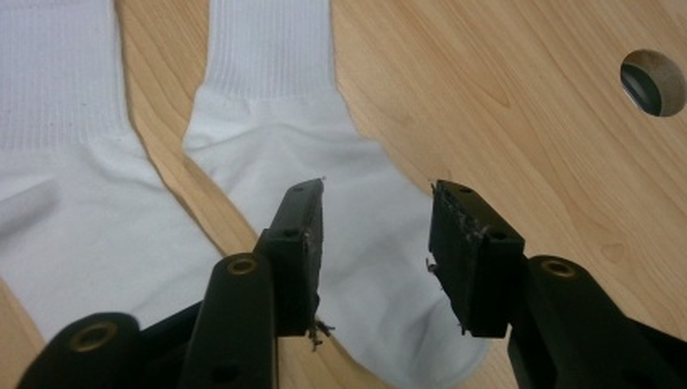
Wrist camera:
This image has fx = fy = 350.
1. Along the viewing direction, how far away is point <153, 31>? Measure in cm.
roughly 19.6 centimetres
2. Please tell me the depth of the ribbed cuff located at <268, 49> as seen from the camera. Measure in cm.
roughly 20.3 centimetres
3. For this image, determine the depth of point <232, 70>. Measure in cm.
roughly 19.7 centimetres
